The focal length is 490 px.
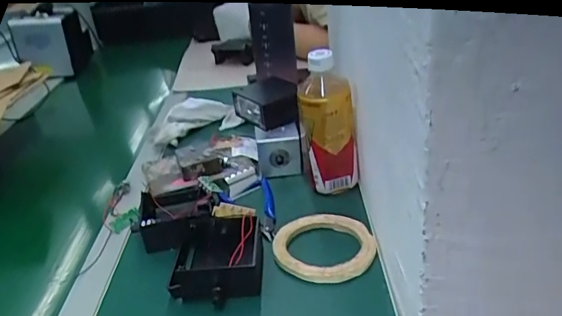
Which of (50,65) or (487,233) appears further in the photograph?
(50,65)

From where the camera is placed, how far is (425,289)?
14.89 inches

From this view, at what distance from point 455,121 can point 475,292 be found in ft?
0.501

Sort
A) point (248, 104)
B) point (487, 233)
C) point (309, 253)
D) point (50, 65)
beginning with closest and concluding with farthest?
1. point (487, 233)
2. point (309, 253)
3. point (248, 104)
4. point (50, 65)

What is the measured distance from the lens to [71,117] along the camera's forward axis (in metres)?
1.236

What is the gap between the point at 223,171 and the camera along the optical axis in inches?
28.50

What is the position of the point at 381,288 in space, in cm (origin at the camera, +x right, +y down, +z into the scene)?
(10.0, 13.1, 49.1)

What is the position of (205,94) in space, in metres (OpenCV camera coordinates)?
(-0.155, -0.132, 1.013)

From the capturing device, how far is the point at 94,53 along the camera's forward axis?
1.432 metres

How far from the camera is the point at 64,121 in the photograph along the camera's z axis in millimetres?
1199

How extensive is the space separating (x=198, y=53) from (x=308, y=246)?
2.696 feet

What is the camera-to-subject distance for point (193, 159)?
28.09 inches

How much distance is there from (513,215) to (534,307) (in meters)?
0.098

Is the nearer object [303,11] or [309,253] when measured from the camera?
[309,253]

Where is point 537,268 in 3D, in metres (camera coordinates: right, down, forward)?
(0.194, 0.084, 0.372)

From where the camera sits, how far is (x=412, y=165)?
0.351 meters

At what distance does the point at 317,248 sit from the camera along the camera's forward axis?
0.568m

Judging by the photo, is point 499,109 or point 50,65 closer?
point 499,109

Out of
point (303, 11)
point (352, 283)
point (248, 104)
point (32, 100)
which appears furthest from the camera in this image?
point (303, 11)

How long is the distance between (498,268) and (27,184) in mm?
871

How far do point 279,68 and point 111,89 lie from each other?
0.773 meters

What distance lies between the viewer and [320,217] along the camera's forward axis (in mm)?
593

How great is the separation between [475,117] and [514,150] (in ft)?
0.132
